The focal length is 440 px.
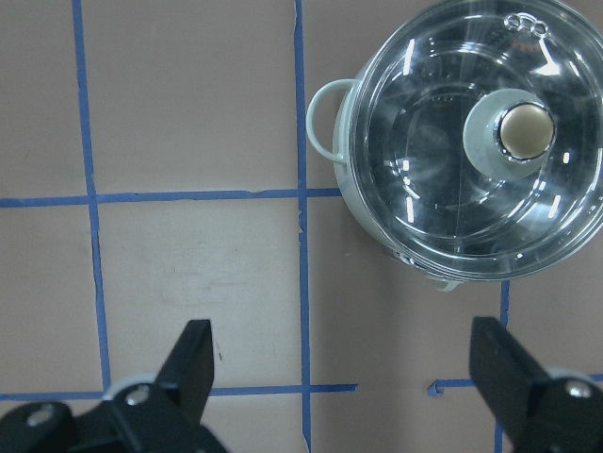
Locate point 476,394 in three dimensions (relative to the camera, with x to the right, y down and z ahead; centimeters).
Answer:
(20.5, 20.7, 53.9)

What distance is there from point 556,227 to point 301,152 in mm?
267

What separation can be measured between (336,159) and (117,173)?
265 mm

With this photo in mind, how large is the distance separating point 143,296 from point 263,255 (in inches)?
5.85

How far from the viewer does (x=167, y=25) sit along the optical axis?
1.570 feet

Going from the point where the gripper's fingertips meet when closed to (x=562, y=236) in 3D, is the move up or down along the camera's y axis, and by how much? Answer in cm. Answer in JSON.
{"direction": "up", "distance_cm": 2.9}

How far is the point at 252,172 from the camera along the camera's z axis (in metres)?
0.500

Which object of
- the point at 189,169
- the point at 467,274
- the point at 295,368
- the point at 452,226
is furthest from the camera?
the point at 295,368

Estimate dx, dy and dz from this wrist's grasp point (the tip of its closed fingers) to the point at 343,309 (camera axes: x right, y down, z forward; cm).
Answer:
(2.9, 6.1, 36.3)

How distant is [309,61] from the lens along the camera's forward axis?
0.486 metres

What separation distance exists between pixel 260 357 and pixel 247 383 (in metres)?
0.037

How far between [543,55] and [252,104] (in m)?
0.289

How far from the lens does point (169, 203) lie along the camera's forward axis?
503mm

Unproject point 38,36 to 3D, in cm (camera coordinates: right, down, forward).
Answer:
(-29.5, -20.5, 47.7)

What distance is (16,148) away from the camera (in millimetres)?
491

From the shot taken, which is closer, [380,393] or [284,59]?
[284,59]

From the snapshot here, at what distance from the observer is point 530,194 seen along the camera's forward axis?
43.7 cm

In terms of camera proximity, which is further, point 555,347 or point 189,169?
point 555,347

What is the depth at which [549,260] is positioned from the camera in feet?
1.255

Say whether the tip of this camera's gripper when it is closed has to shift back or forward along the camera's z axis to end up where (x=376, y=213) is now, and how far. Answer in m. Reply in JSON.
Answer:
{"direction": "forward", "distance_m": 0.222}

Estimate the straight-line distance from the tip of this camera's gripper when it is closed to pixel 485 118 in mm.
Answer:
244

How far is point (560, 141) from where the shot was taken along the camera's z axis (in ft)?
1.348

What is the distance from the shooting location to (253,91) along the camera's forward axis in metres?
0.489

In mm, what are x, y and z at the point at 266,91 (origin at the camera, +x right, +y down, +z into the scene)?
(-48, -148, 489)

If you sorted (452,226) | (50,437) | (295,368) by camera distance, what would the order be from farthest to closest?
(295,368) > (452,226) > (50,437)

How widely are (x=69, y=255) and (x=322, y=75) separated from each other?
354 mm

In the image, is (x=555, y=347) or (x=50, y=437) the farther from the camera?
(x=555, y=347)
